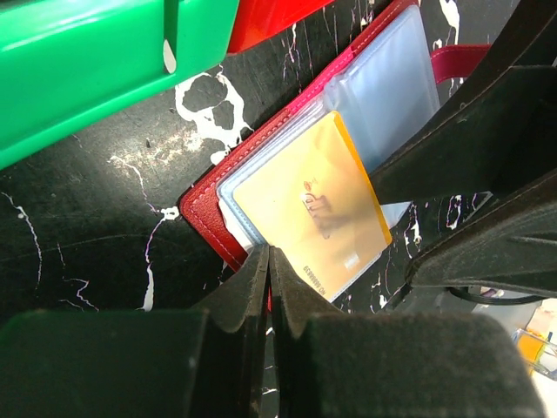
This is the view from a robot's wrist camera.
fingertips to the red card holder at column 451, row 61, forward component along the gripper's axis only in millimetres?
About 104 mm.

side-to-side offset of the tan-orange credit card at column 310, row 200 from fingertips
Measure in millimetres.
18 mm to the right.

You're trying to reach the red card holder at column 451, row 61. Move left or right?
Right.

